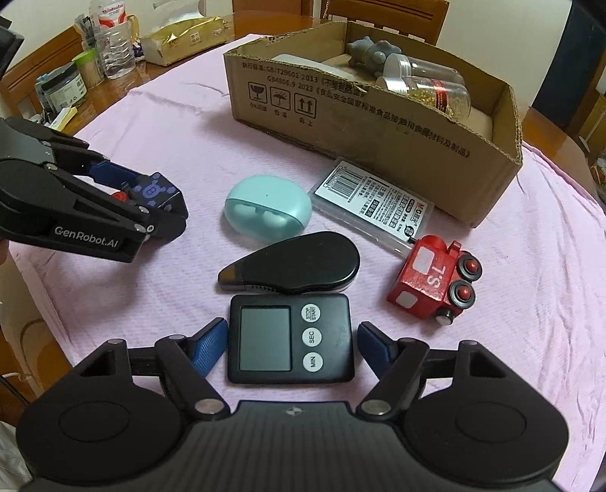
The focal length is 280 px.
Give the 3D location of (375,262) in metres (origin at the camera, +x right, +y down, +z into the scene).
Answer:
(0.054, 0.002, 0.181)

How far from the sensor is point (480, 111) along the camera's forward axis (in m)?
0.28

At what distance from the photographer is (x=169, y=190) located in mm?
174

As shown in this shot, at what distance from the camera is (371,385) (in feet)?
0.47

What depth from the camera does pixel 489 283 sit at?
174 mm

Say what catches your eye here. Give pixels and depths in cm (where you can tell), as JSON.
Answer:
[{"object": "clear plastic case", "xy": [374, 204]}, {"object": "mint earbud case", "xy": [267, 208], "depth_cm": 17.5}, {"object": "red toy train", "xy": [435, 282], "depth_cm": 14.5}, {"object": "black digital timer", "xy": [289, 338], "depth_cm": 14.8}]

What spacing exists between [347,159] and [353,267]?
3.89 inches

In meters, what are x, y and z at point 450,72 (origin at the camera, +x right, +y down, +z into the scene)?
(0.178, -0.213, 0.230)

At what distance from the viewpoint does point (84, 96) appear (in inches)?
12.48

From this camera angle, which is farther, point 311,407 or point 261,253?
point 261,253

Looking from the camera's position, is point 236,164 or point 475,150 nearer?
point 475,150

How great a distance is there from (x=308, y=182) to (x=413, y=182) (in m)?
0.08

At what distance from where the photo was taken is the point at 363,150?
20.0 cm

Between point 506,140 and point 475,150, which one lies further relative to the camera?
point 506,140

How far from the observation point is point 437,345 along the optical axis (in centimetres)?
15.4

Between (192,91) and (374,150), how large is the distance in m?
0.25

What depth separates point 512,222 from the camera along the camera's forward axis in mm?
203

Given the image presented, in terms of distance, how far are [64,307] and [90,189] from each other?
0.371 ft
